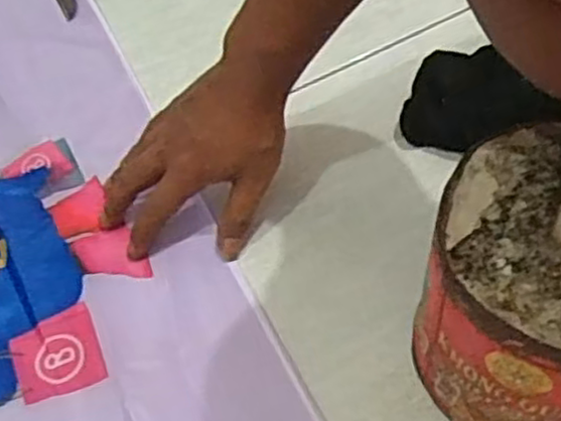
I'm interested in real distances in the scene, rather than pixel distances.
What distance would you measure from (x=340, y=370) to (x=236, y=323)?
3.17 inches

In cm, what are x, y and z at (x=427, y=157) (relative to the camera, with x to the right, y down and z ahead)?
(11.7, -4.1, 56.2)

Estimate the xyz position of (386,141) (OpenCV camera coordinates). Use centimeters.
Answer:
(8.6, -5.5, 57.5)

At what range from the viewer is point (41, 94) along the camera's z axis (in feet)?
2.104

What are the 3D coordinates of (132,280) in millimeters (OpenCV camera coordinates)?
(-107, 52, 527)

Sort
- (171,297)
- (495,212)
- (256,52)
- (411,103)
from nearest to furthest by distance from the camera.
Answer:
(495,212) < (256,52) < (171,297) < (411,103)

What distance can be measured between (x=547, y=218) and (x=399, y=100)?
0.264 metres

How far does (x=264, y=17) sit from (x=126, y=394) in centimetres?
25.8

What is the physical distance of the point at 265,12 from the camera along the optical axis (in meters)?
0.448

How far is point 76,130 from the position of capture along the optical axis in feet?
2.012

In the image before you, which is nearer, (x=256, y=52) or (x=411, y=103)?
(x=256, y=52)

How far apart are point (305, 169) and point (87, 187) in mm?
171

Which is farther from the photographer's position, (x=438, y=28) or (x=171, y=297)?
(x=438, y=28)

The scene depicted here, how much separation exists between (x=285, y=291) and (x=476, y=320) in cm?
20.2

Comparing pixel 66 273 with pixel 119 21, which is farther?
pixel 119 21

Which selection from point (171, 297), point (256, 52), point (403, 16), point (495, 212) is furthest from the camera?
point (403, 16)

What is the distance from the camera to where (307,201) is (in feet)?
1.810

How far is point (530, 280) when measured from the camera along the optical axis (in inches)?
13.22

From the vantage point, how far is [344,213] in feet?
1.795

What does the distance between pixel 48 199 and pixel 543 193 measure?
0.377 m

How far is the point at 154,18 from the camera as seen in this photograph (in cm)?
66.7

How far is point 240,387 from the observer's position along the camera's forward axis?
471mm

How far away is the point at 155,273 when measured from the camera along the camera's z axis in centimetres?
52.9
